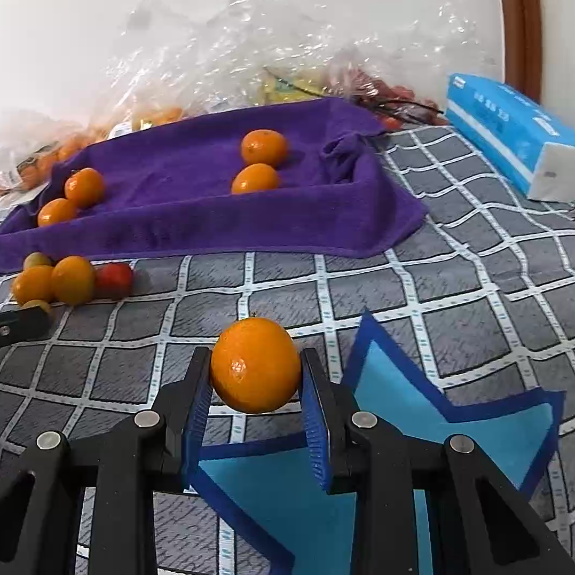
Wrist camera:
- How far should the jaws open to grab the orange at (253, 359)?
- 3.0 cm
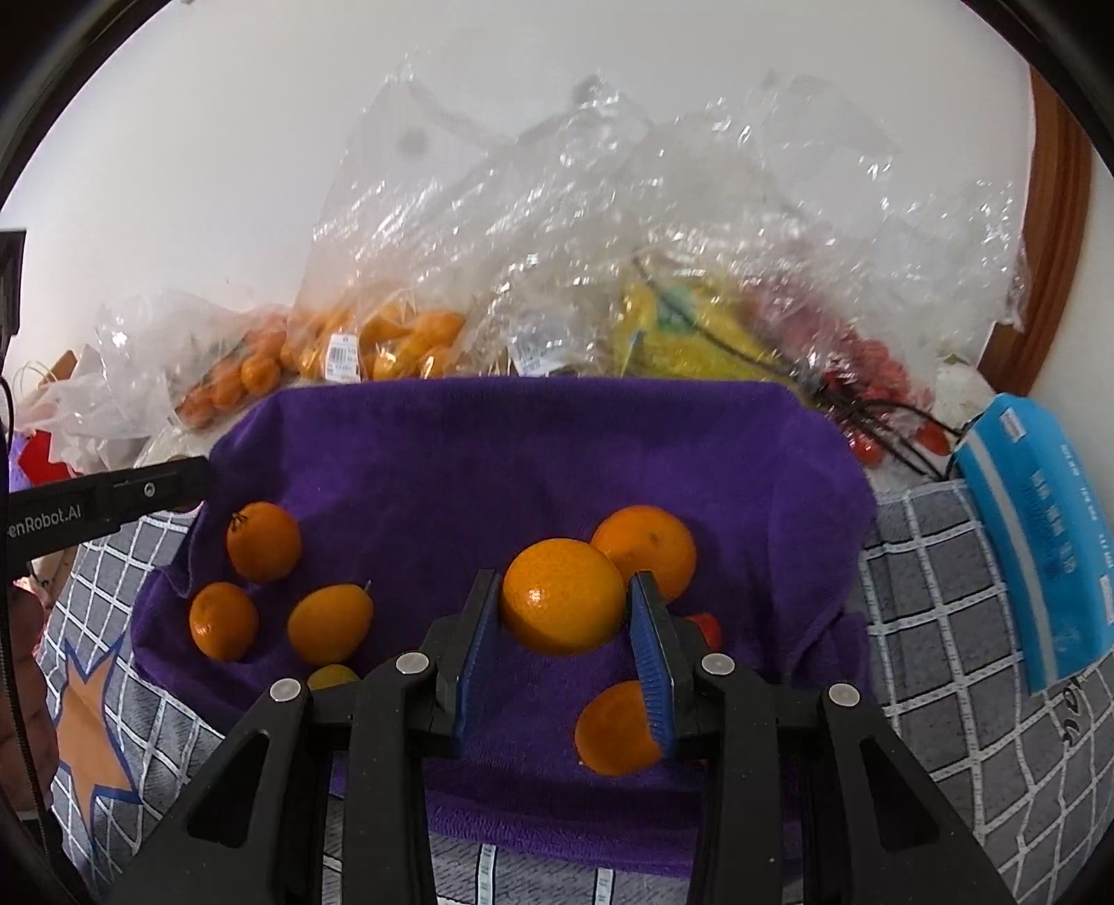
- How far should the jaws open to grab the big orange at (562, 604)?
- 3.3 cm
